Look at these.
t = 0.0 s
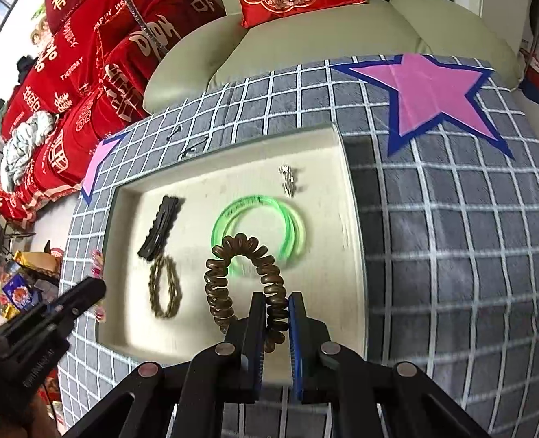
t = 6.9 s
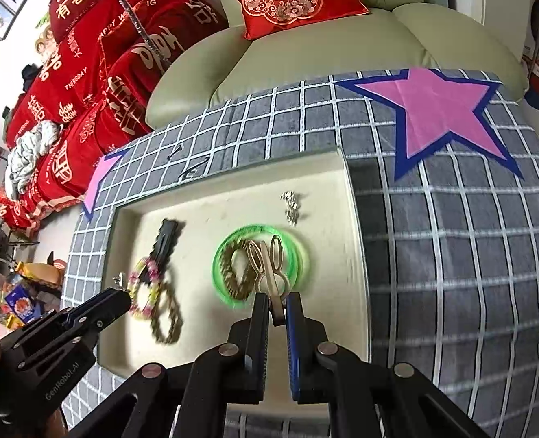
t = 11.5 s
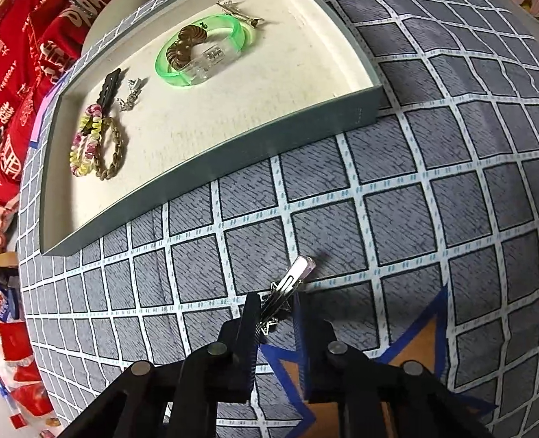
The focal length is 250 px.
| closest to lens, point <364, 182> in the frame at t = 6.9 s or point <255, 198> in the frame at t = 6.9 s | Point <364, 182> in the frame at t = 6.9 s |
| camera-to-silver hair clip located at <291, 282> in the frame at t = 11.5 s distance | 124 millimeters |
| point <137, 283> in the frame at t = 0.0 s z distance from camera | 264 millimeters |
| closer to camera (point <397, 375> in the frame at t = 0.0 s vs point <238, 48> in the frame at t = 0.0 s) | Point <397, 375> in the frame at t = 0.0 s |
